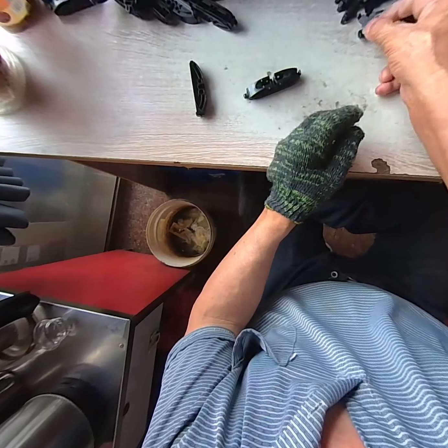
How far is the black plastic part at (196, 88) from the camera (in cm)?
34.8
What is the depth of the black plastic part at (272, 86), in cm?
33.6
